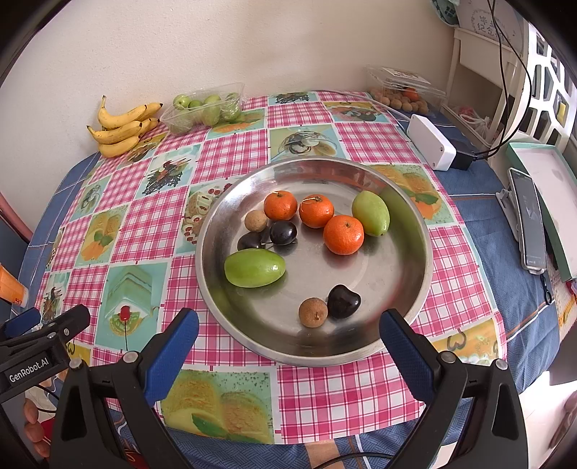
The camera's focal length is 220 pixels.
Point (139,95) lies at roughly 39 cm from the camera.
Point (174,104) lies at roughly 39 cm from the camera.
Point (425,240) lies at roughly 19 cm from the camera.
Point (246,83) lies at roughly 43 cm from the camera.
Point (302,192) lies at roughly 27 cm from the camera.
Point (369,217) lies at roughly 21 cm from the camera.
